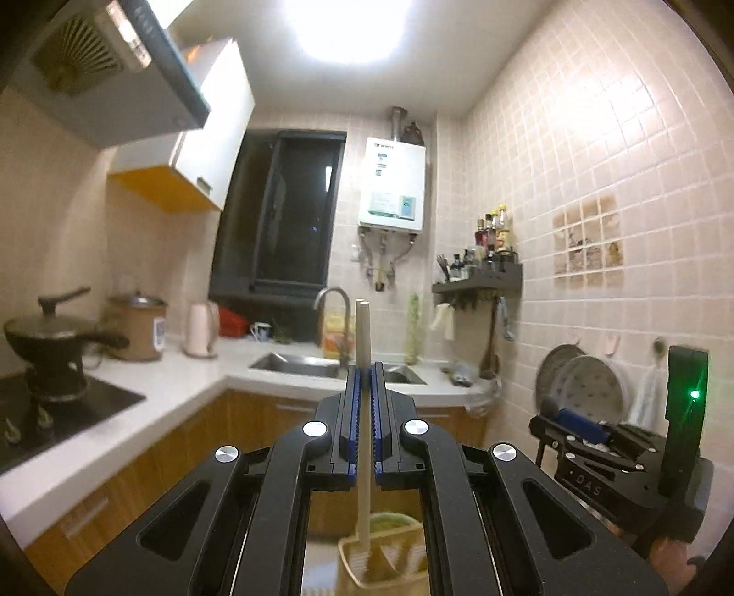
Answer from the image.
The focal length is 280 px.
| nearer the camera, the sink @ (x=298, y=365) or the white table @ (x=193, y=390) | white table |
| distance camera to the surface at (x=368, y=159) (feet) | 4.7 |
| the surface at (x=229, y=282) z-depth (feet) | 5.0 |
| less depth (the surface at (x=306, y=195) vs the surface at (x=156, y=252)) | surface at (x=156, y=252) |
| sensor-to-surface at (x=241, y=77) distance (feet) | 3.1 |
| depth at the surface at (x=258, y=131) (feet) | 5.0 |
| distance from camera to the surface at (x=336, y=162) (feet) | 5.2 |
